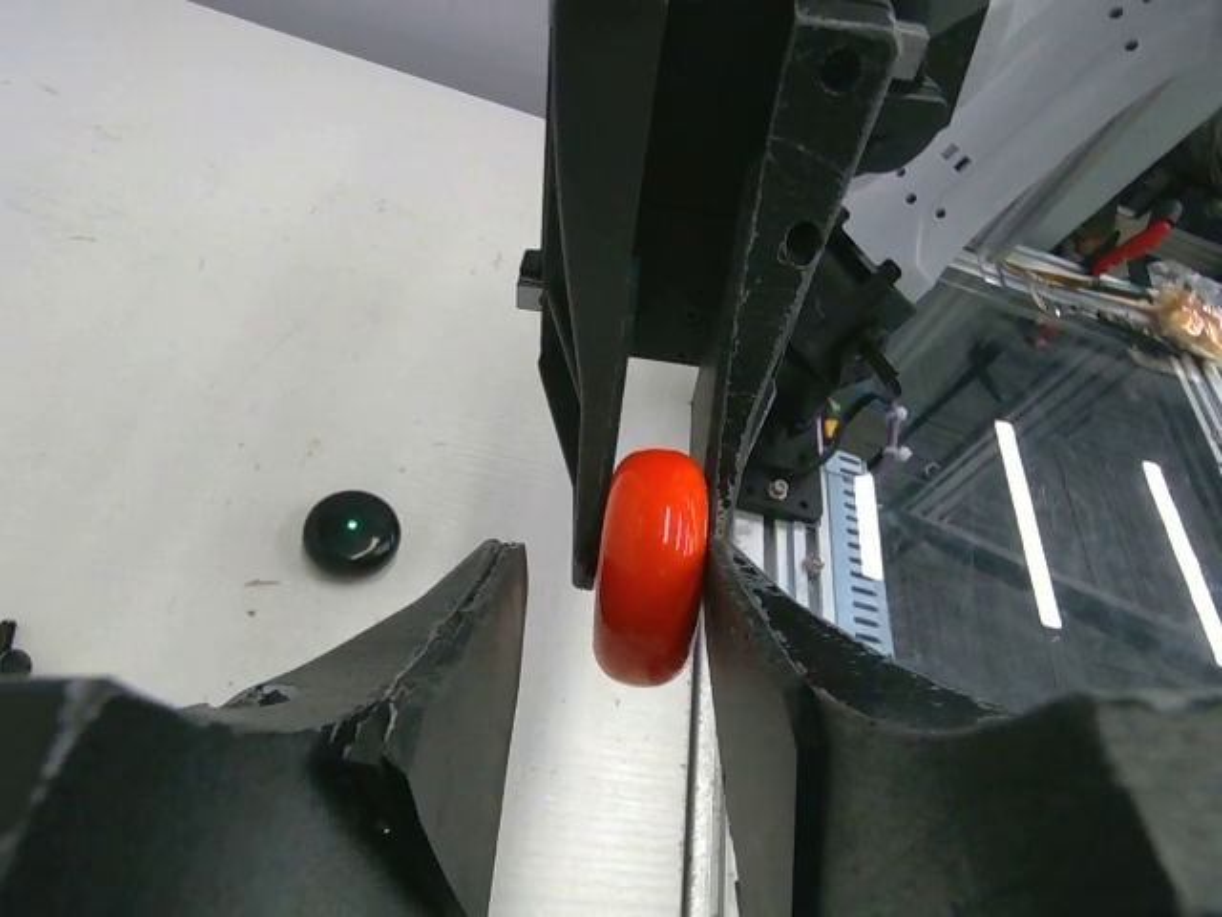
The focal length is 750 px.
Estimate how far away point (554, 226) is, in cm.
17.8
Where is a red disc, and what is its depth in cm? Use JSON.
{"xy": [655, 524], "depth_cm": 14.0}
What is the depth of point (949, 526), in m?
0.55
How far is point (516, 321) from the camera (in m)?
0.53
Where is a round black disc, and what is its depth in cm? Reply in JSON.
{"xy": [350, 535], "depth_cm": 38.5}
